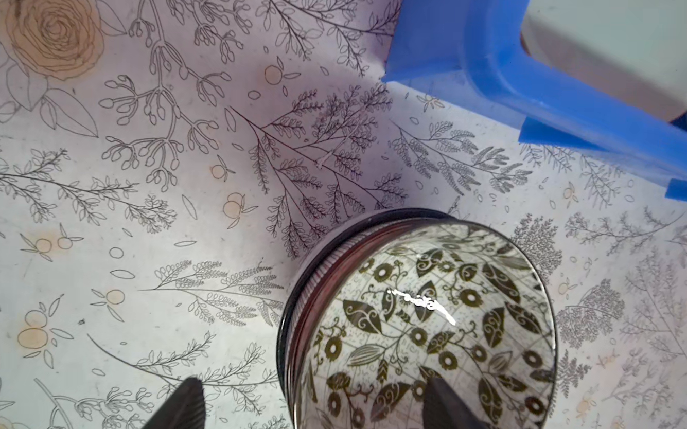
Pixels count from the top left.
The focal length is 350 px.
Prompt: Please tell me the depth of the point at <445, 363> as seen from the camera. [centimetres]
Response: roughly 19.0 cm

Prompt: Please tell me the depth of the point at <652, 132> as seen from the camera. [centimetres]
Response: roughly 13.2 cm

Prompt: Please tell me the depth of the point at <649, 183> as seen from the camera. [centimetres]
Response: roughly 29.4 cm

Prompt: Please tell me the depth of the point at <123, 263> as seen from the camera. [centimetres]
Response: roughly 17.1 cm

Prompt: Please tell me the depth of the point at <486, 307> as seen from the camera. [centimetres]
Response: roughly 17.8 cm

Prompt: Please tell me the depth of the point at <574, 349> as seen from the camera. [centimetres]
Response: roughly 31.2 cm

